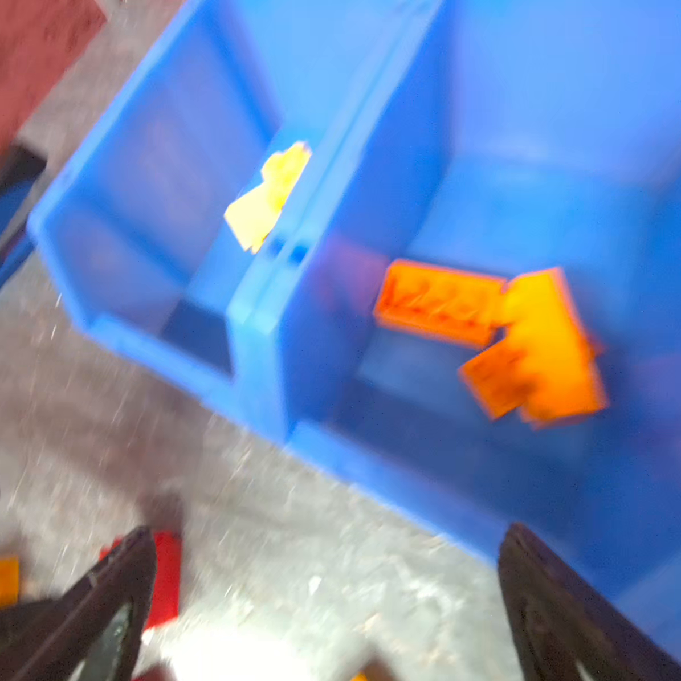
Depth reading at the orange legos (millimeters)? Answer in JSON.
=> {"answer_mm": 209}
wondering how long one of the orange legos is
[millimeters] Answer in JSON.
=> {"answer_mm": 66}
